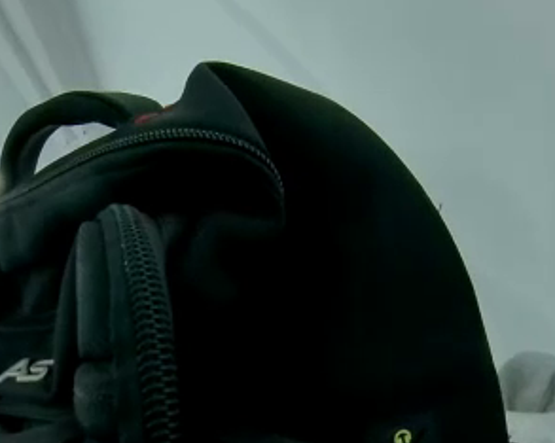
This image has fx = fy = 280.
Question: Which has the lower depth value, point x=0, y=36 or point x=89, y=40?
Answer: point x=0, y=36

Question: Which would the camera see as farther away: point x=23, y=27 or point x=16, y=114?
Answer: point x=16, y=114

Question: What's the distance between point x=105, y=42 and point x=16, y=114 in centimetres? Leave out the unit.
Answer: 156

